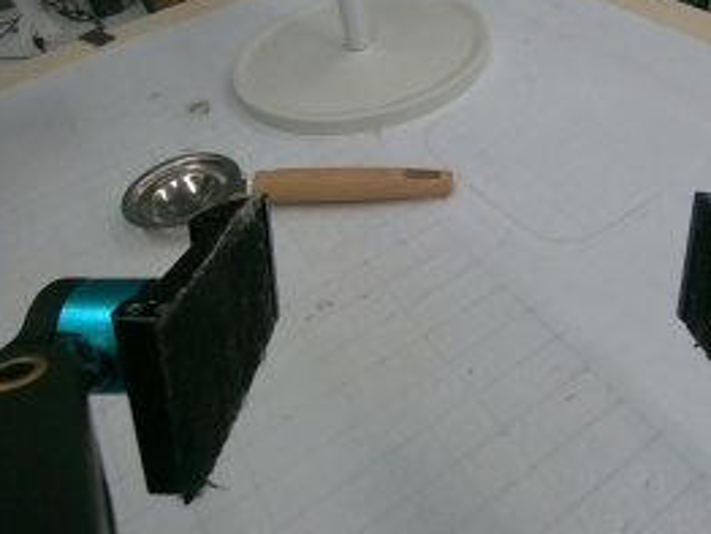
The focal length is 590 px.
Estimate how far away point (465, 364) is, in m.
0.266
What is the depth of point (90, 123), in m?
0.467
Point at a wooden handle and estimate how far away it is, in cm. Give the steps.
Location: (291, 185)
Endpoints: (251, 185), (451, 185)
Size in pixels = 451 - 251 = 200 px
Real size ≈ 11.8 cm
Distance from the camera = focal length × real size / size in pixels = 590 × 11.8 / 200 = 34.8 cm
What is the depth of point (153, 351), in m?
0.063
